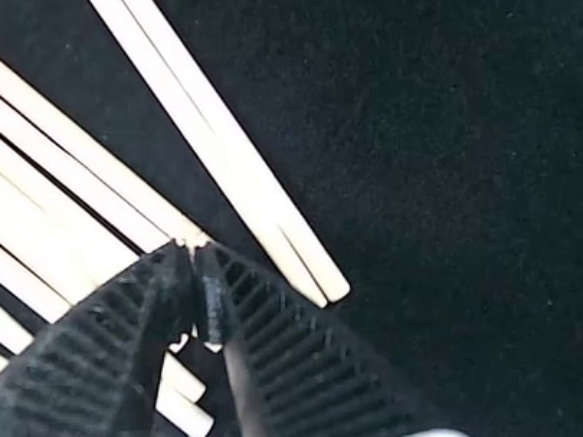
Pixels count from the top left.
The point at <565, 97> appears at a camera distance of 0.160 metres.
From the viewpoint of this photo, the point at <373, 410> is 0.091 metres away.
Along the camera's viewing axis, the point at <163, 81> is 0.146 metres out.
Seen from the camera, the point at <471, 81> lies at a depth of 0.157 metres.
